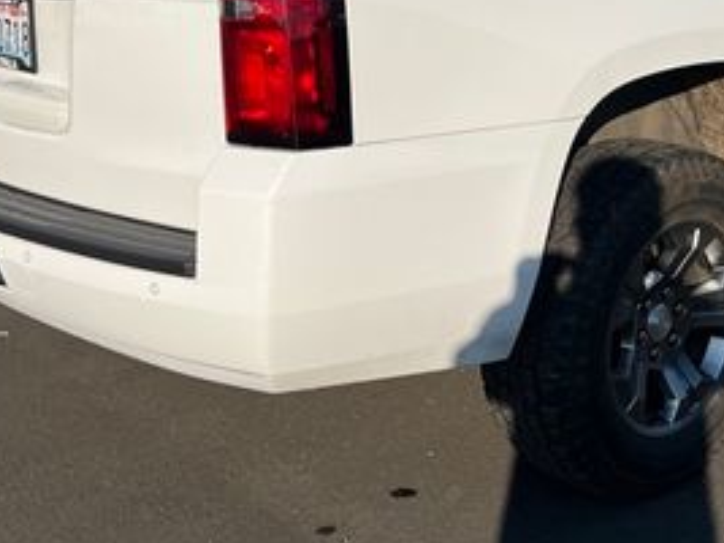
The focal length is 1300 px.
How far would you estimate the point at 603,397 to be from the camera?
2909mm

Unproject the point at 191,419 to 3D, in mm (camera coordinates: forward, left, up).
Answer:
(3708, 465, -401)

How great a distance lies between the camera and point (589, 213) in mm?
2827

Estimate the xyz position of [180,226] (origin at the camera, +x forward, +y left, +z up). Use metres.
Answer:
(2.64, 0.36, 0.09)

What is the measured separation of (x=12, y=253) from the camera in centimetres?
291

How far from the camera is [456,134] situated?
2.54 m

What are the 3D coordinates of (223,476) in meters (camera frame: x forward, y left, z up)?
(3.39, 0.34, -0.51)

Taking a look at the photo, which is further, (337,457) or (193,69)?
(337,457)

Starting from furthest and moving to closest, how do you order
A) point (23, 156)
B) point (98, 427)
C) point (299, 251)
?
1. point (98, 427)
2. point (23, 156)
3. point (299, 251)

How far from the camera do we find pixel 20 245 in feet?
9.47

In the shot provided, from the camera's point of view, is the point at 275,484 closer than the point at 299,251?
No

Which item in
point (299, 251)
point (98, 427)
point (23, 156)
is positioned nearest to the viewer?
point (299, 251)

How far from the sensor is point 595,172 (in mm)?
2868

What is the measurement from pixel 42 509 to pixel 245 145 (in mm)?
1274

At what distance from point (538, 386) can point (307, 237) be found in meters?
0.72

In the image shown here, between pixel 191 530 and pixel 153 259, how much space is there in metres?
0.83

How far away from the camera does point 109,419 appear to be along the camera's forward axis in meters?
3.74

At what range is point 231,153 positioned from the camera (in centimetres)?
247

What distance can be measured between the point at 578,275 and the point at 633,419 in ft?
1.57

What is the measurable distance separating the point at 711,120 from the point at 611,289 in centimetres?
82

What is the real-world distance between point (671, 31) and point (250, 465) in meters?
1.54

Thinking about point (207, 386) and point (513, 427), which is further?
point (207, 386)

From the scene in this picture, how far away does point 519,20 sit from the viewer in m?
2.57
